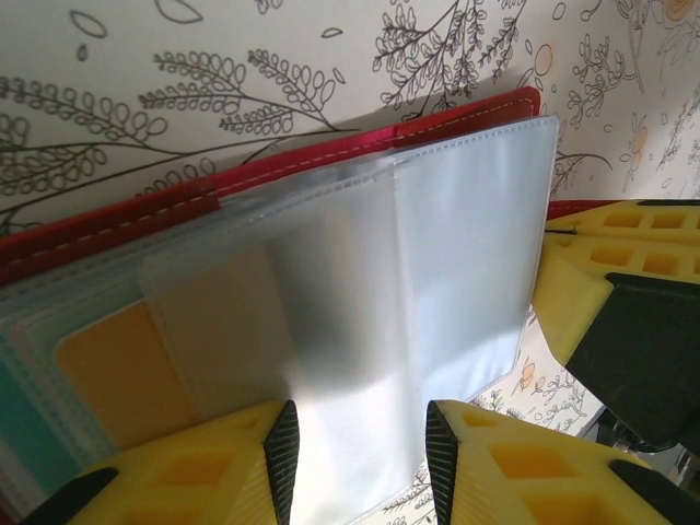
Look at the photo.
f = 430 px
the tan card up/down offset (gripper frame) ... 2.5 cm up.
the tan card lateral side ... Left.
